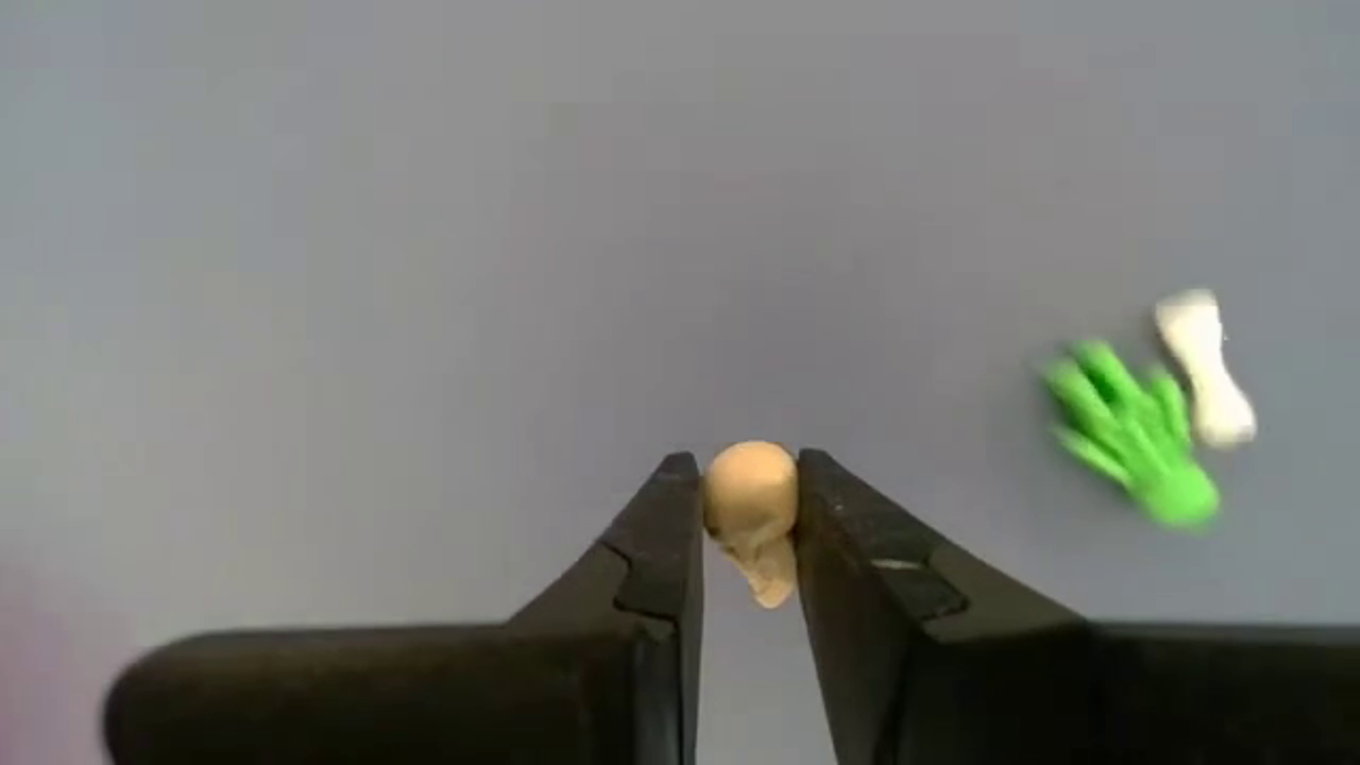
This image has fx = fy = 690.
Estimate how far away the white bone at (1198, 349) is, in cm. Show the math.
Physical size ≈ 3.0 cm
Edge pixels: (1180, 294), (1231, 447)
Apparent size = √((1231 - 1180)² + (447 - 294)²) = 161 px
Depth = focal length · physical size / apparent size = 690 · 3.0 / 161 = 12.9 cm
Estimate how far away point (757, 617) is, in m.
0.135
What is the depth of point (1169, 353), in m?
0.124
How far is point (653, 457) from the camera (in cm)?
13.1
